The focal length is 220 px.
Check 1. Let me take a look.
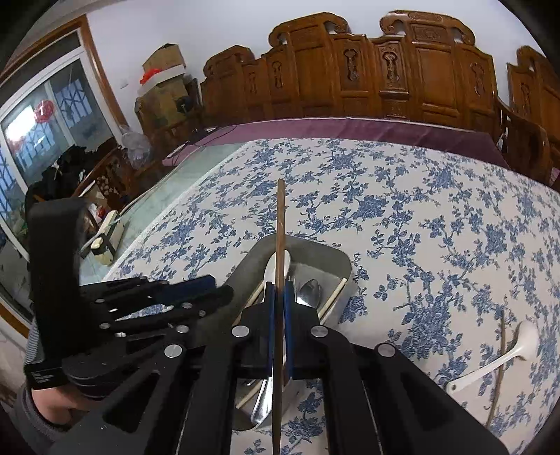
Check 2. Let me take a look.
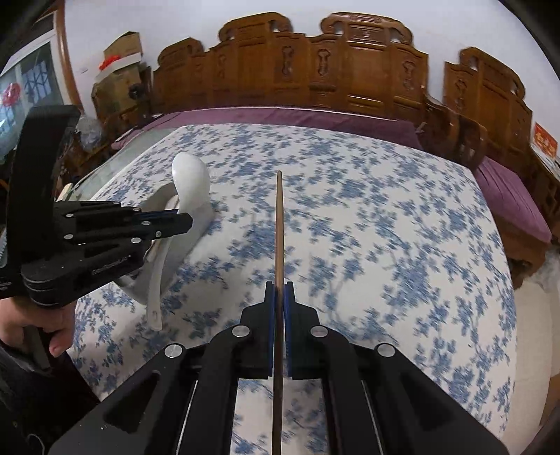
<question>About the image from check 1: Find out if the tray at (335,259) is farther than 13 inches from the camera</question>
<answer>No</answer>
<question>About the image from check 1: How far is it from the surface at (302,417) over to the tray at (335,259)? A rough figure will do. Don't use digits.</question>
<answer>Seven inches</answer>
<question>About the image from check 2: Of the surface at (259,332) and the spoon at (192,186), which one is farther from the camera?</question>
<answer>The spoon at (192,186)</answer>
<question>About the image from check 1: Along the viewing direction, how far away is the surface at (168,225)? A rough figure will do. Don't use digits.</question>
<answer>Nineteen inches</answer>
